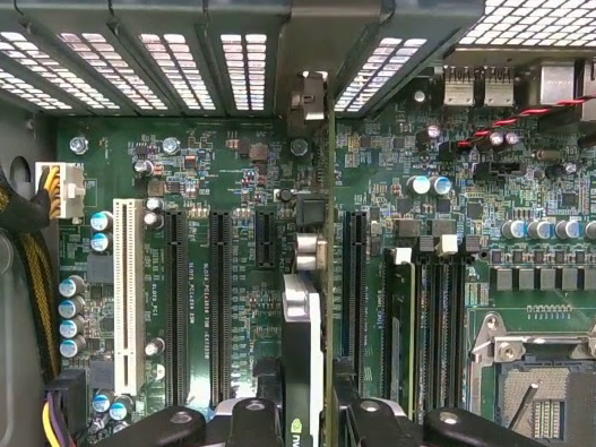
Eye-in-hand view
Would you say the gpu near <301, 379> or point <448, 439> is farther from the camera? the gpu near <301, 379>
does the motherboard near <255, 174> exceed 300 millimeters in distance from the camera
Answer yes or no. no
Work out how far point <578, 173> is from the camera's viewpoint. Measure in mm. about 220 millimeters
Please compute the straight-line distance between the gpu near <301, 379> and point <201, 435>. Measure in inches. about 1.8 inches
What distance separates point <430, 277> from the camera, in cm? about 21.1 centimeters
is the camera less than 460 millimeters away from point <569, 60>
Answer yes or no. yes
